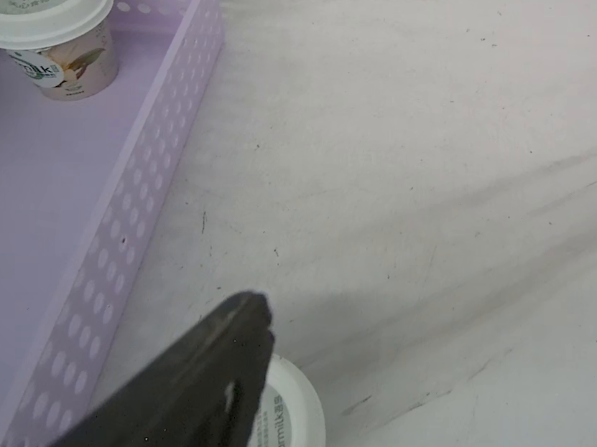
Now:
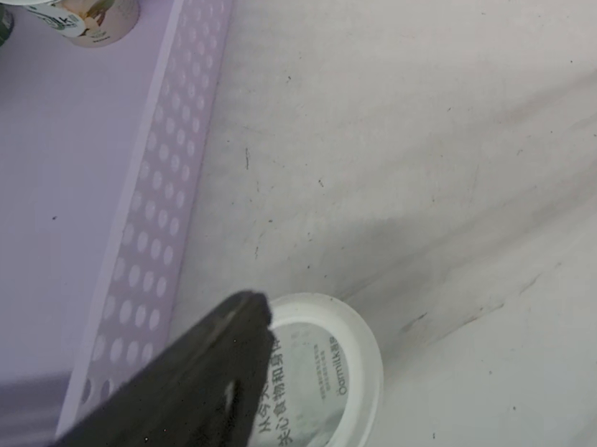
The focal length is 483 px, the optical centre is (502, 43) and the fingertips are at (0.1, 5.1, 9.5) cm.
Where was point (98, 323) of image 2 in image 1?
[32, 370]
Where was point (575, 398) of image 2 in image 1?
out of view
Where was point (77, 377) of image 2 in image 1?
out of view
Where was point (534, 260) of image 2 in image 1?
[486, 344]
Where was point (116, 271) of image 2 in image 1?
[61, 315]
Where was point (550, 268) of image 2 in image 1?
[501, 354]
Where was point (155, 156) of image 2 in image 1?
[119, 203]
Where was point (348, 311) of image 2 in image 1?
[298, 373]
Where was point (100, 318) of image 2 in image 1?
[35, 363]
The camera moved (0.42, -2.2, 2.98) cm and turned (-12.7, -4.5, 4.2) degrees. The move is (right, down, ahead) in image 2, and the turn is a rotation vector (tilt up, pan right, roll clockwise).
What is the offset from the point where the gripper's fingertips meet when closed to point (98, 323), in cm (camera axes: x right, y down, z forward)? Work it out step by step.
In image 1: (32, 370)
Lens distortion: small
Without the rotation = (32, 370) rotated by (12.7, 4.5, -4.2) degrees = (163, 243)
Parallax in y = 243 - 323 = -80 px
Pixels from centre = 243 - 43 = 200 px
Depth = (focal length · move down - pixels from centre · move ahead) / parallax = (483 · (-2.2) - 200 · 2.98) / (-80) = (-1062.6 - 596) / (-80) = -1658.6 / (-80) = 20.7 cm
Right of the camera ≈ -17.3 cm
Down from the camera ≈ 11.2 cm
Offset = (right, down, depth) - fingertips = (-17.3, 11.2, 20.7) - (0.1, 5.1, 9.5) = (-17.4, 6.1, 11.2) cm
Between the fingers? no
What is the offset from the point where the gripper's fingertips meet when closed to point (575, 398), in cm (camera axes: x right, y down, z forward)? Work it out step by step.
In image 1: out of view, so can't triangulate
Estimated depth ≈ 27.0 cm
Right of the camera ≈ 4.2 cm
Down from the camera ≈ 18.6 cm
Offset = (right, down, depth) - fingertips = (4.2, 18.6, 27.0) - (0.1, 5.1, 9.5) = (4.1, 13.5, 17.5) cm
Between the fingers? no
